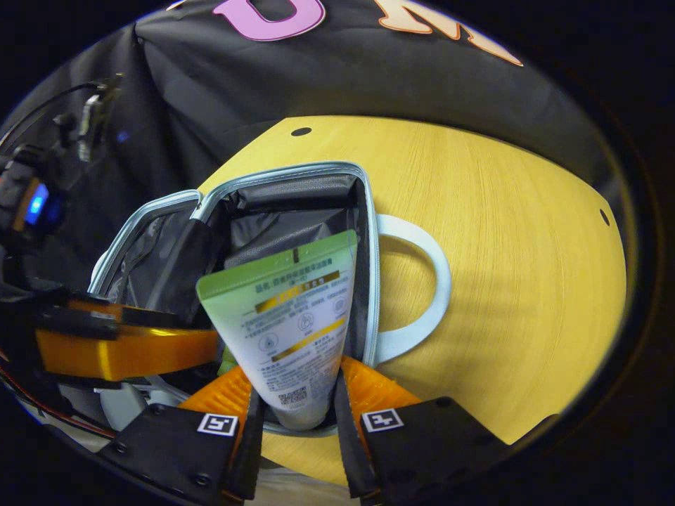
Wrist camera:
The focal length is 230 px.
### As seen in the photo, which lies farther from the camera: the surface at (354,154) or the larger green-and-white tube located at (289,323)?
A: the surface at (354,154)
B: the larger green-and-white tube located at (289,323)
A

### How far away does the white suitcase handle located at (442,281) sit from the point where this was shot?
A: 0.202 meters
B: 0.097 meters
A

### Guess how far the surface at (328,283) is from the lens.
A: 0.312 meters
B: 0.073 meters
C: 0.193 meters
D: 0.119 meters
B

